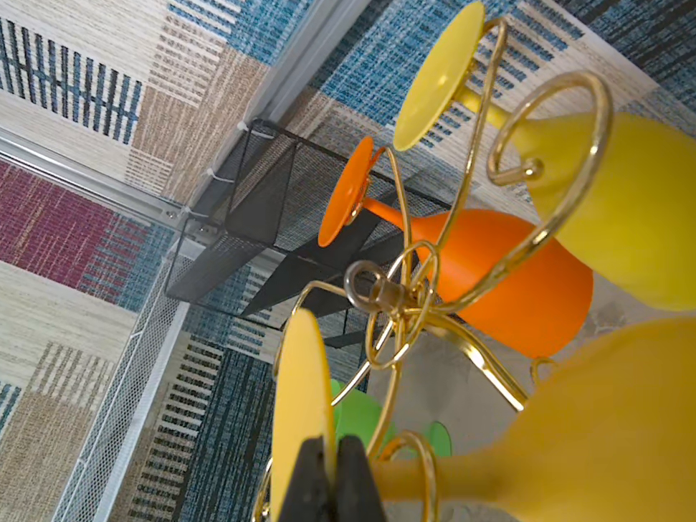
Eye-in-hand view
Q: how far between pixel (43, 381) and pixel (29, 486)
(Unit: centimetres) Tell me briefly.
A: Close to 12.3 cm.
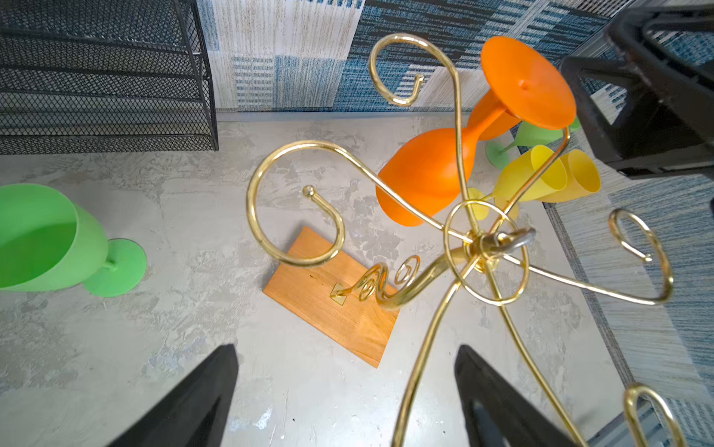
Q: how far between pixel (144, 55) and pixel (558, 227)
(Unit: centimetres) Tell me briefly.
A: Close to 93.6 cm.
